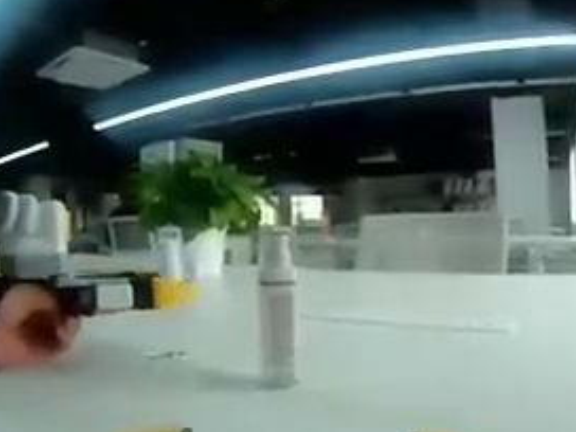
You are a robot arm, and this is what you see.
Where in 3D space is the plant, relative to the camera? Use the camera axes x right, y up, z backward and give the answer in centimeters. -27.1, 6.2, -102.5
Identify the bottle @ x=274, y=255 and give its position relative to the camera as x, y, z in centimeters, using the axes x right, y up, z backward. -3.0, -2.4, -33.6
